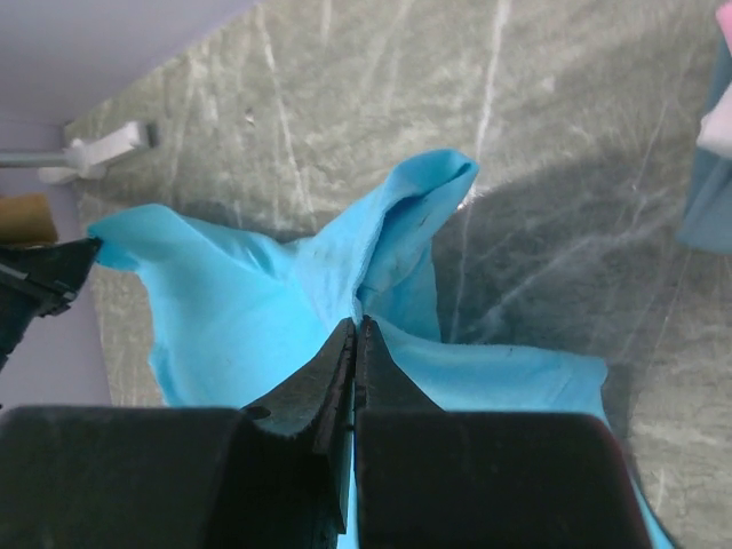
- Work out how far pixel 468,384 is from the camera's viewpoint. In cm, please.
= 26.1
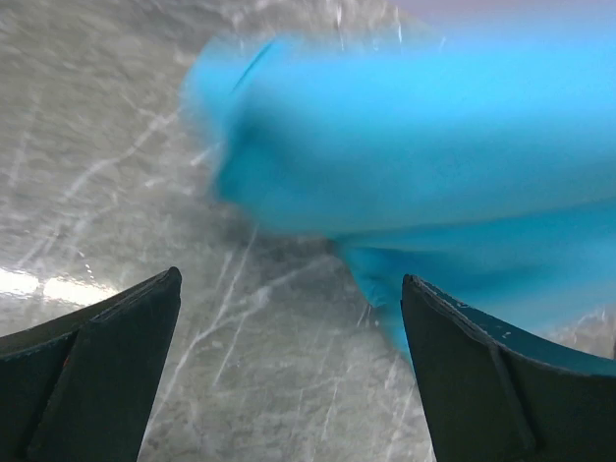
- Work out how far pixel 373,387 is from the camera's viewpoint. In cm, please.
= 35.5
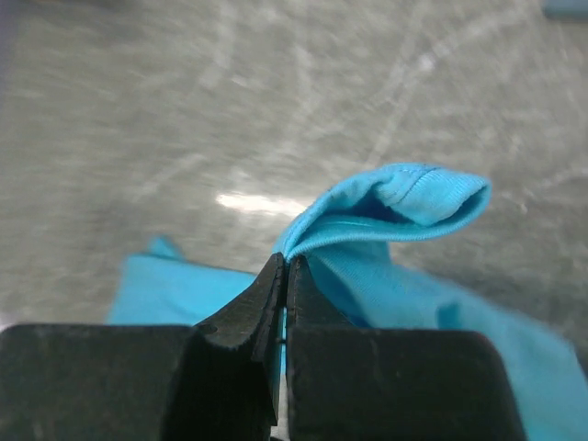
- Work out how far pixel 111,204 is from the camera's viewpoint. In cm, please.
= 51.6
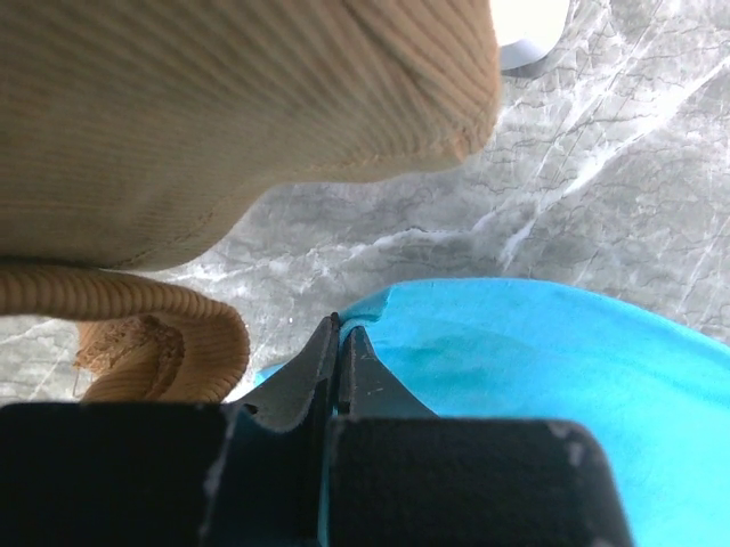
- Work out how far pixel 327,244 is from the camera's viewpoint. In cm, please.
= 19.4
